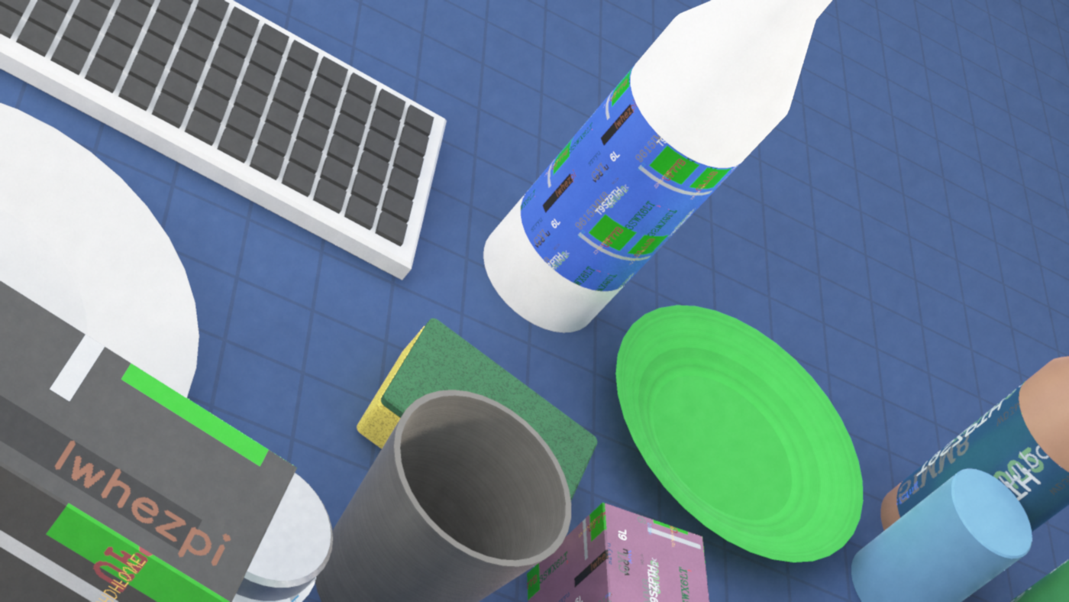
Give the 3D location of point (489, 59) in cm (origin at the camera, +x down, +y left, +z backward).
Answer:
(-15.1, 2.8, -122.8)

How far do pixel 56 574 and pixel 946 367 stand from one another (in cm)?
80.9

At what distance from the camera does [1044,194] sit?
59.88 inches

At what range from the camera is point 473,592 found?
0.86m

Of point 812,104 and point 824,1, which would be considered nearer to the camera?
point 824,1

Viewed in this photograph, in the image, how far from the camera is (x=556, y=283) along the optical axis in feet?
3.53

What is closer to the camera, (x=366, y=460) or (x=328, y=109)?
(x=366, y=460)

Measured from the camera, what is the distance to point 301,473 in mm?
941

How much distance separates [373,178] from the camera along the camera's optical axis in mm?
1075

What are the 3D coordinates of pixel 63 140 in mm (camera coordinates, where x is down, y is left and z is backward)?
(-78, 229, -956)

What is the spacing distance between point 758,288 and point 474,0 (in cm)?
25.9

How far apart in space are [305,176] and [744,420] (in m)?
0.30

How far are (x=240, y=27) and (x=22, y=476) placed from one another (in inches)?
21.29

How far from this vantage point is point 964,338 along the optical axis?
4.378 feet

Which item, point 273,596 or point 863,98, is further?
point 863,98

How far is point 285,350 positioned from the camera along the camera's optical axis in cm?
98.4

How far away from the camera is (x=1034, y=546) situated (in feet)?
4.04
